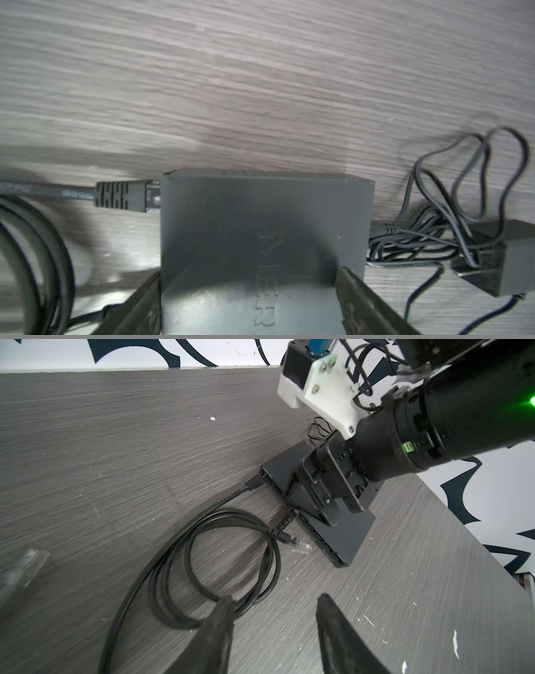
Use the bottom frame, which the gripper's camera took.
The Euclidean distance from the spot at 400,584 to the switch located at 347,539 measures 11.9 centimetres.
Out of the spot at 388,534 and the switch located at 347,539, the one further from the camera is the spot at 388,534.
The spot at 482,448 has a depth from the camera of 11.0 centimetres.
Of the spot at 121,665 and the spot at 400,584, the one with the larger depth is the spot at 400,584.
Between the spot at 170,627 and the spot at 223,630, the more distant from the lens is the spot at 170,627.
